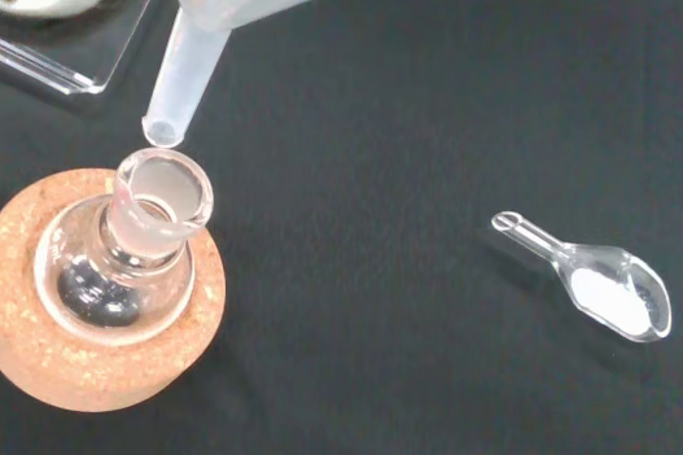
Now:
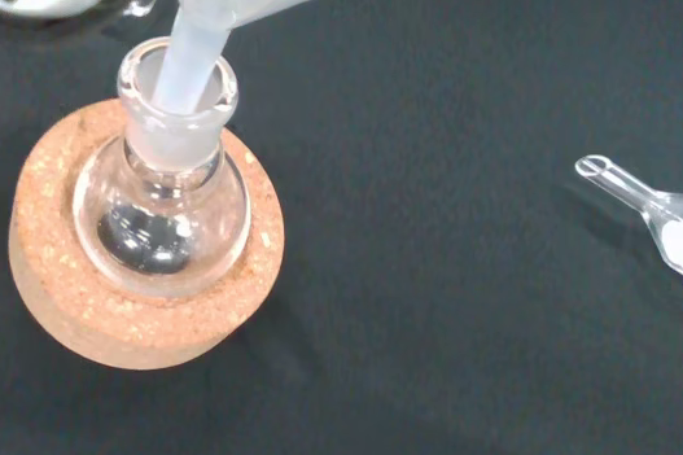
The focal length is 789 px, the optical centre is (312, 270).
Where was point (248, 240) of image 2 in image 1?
[192, 293]
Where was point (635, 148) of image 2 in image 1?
[547, 203]
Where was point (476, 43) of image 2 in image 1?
[401, 111]
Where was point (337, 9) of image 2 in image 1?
[275, 83]
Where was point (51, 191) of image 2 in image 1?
[14, 253]
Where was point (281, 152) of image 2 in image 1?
[225, 212]
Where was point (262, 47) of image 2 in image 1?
[207, 118]
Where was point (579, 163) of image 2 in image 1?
[495, 219]
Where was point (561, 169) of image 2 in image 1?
[479, 223]
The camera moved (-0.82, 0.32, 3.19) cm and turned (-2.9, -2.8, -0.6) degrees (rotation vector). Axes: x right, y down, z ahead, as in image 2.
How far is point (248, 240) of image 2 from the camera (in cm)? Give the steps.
Same point in image 1: (192, 293)
Lens distortion: small
Corrected for the turn = (192, 293) rotated by (2.9, 2.8, 0.6) degrees = (231, 252)
Parallax in x = 231 - 248 = -17 px
Pixels from centre = 231 - 312 = -81 px
Depth = (focal length * move right - pixels from centre * move ahead) / parallax = (789 * (-0.82) - (-81) * 3.19) / (-17) = (-646.98 - (-258.39)) / (-17) = -388.59 / (-17) = 22.9 cm
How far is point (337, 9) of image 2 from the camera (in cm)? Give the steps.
Same point in image 1: (275, 83)
Lens distortion: small
Corrected for the turn = (275, 83) rotated by (2.9, 2.8, 0.6) degrees = (316, 40)
Parallax in y = 40 - 9 = 31 px
Pixels from centre = 40 - 270 = -230 px
Depth = (focal length * move down - pixels from centre * move ahead) / parallax = (789 * 0.32 - (-230) * 3.19) / 31 = (252.48 - (-733.7)) / 31 = 986.18 / 31 = 31.8 cm
